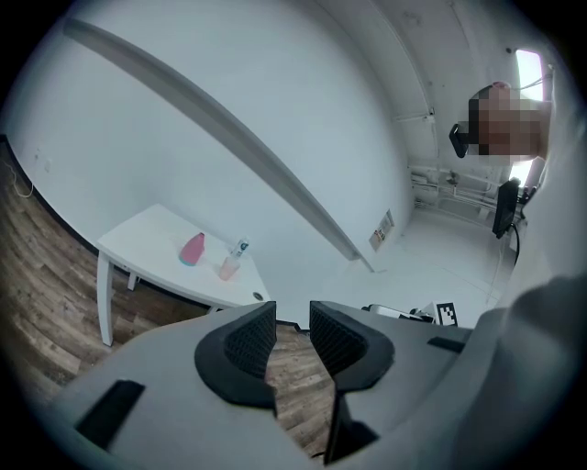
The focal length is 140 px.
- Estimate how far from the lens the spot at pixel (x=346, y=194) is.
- It's roughly 122.6 cm from the lens.
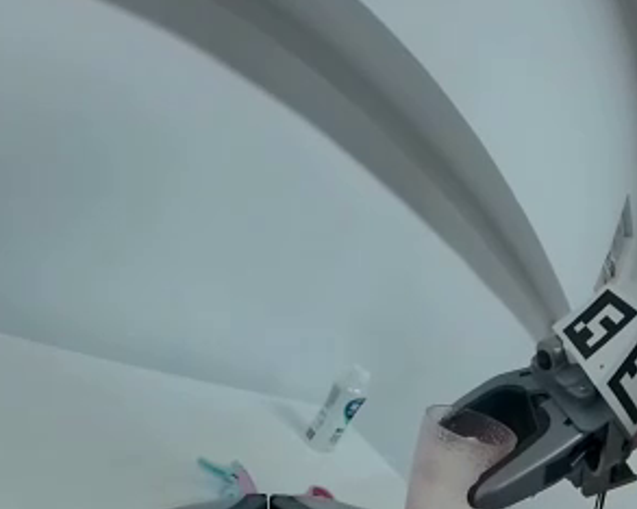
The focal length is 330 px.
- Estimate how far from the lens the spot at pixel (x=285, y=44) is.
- It's roughly 60.0 cm from the lens.
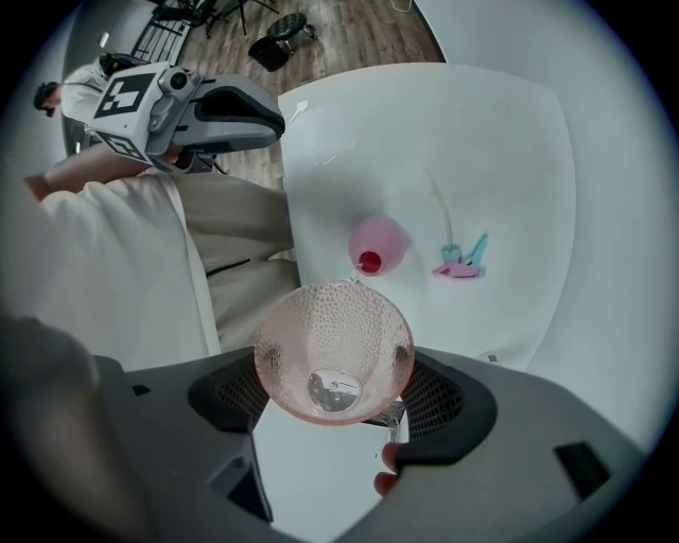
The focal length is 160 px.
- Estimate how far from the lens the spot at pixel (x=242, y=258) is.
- It's roughly 23.5 cm from the lens.
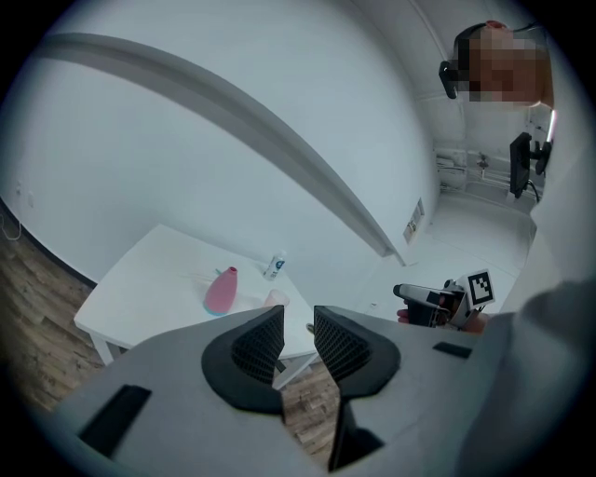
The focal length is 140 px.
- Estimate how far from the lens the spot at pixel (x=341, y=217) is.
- It's roughly 110.5 cm from the lens.
